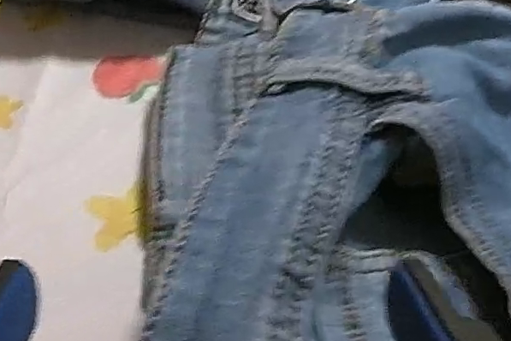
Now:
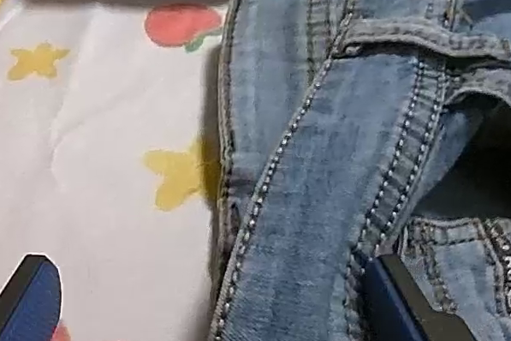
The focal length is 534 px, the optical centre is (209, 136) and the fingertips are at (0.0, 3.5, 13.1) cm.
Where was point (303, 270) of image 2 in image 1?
[225, 290]
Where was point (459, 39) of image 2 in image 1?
[375, 77]
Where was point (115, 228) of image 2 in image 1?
[58, 268]
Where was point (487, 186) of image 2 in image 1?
[408, 214]
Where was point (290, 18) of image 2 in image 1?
[219, 72]
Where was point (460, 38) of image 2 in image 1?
[376, 76]
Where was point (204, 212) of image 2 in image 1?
[137, 252]
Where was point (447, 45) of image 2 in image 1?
[364, 82]
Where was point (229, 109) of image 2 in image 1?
[160, 159]
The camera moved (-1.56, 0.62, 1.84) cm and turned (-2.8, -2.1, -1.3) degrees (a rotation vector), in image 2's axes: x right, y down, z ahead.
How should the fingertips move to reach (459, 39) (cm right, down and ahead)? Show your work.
In image 1: (375, 77)
Lens distortion: too large to triangulate
Estimated depth ≈ 13.8 cm
Right of the camera ≈ 7.1 cm
Down from the camera ≈ -2.7 cm
Offset = (right, down, depth) - fingertips = (7.1, -2.7, 13.8) - (0.0, 3.5, 13.1) = (7.1, -6.2, 0.7) cm
If I closed now, would that point be between the fingertips? no
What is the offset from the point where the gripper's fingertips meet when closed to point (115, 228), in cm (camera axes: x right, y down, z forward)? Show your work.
In image 1: (58, 268)
Lens distortion: too large to triangulate
Estimated depth ≈ 14.0 cm
Right of the camera = (x - centre x) × depth / focal length = (115 - 209) × 14.0 / 534 = -2.5 cm
Down from the camera = (y - centre y) × depth / focal length = (228 - 136) × 14.0 / 534 = 2.4 cm
Offset = (right, down, depth) - fingertips = (-2.5, 2.4, 14.0) - (0.0, 3.5, 13.1) = (-2.5, -1.1, 0.9) cm
If I closed now, would that point be between the fingertips? maybe
